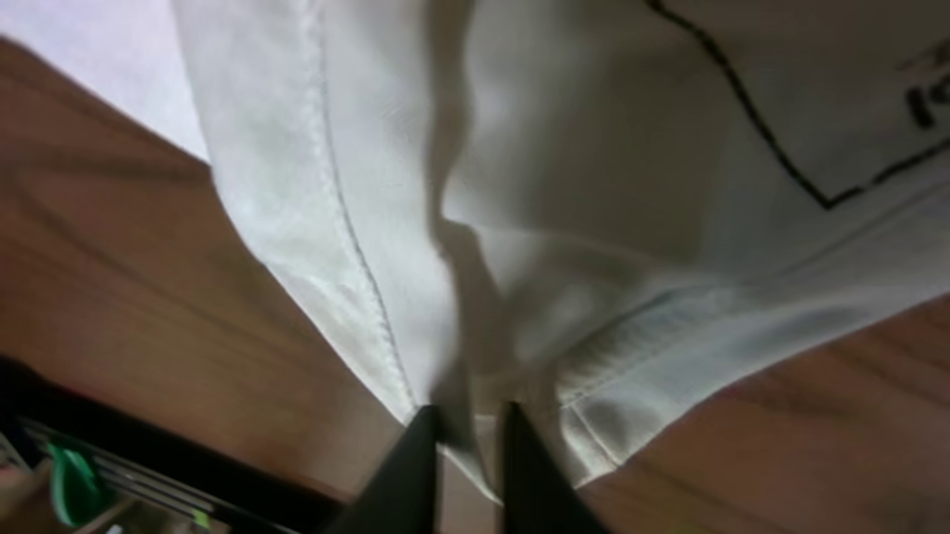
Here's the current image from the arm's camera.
**How far am I from the cloth at column 579, row 200, measured at the fingertips?**
About 57 mm

